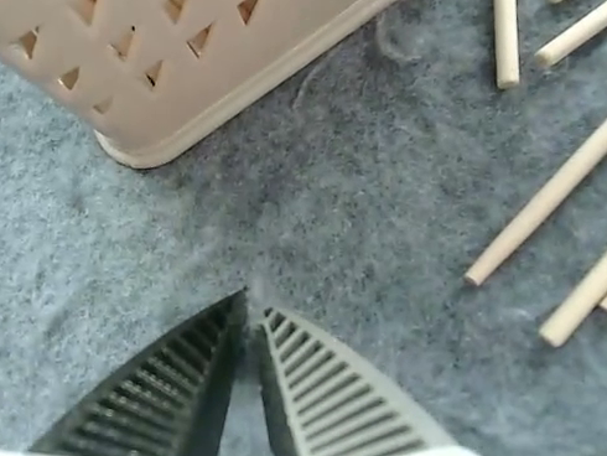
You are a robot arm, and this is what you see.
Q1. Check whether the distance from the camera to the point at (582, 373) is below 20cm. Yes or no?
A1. Yes

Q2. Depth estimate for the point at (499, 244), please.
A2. About 14.4cm

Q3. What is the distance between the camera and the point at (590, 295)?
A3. About 13.6cm

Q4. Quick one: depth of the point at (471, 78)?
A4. About 16.0cm

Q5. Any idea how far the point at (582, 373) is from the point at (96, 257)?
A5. About 13.6cm

